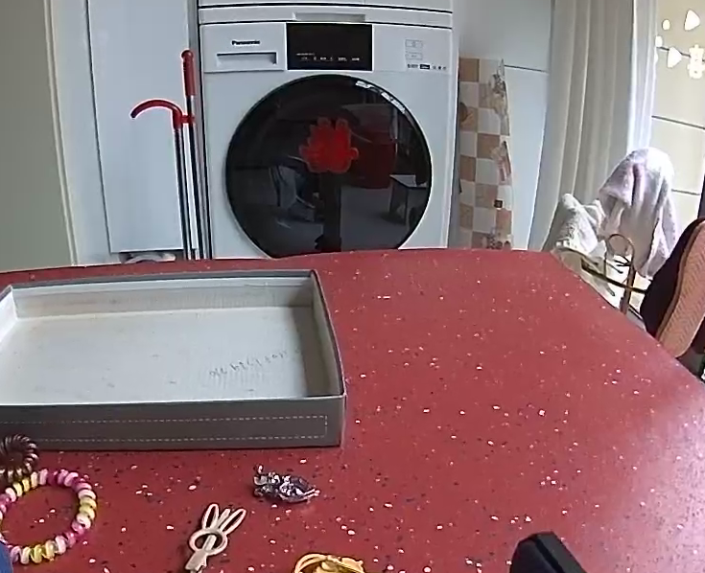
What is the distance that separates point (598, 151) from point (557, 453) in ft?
3.397

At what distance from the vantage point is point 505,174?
1.534m

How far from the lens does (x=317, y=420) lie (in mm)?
346

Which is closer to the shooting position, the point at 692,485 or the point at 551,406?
the point at 692,485

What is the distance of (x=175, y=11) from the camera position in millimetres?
1237

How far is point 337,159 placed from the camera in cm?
140.4

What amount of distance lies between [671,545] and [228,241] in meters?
1.285

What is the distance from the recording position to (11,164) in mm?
1016

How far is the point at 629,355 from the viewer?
487 mm

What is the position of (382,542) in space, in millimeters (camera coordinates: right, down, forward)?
(18, 130, 283)

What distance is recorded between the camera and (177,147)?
1.150 m

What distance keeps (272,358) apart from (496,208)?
1.229 m

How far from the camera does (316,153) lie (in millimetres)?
1392

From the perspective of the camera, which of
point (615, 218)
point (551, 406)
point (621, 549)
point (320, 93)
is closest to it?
point (621, 549)

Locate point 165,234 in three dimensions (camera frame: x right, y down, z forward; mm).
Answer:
(-470, -140, 1450)

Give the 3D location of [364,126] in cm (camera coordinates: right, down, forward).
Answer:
(3.7, -38.3, 138.3)

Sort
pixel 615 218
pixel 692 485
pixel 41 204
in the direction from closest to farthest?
pixel 692 485 < pixel 615 218 < pixel 41 204

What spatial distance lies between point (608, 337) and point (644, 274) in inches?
21.62

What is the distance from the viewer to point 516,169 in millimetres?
1638

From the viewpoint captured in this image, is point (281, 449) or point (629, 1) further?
point (629, 1)

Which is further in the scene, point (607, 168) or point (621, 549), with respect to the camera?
point (607, 168)

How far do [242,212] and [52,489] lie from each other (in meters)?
1.163

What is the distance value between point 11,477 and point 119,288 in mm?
251
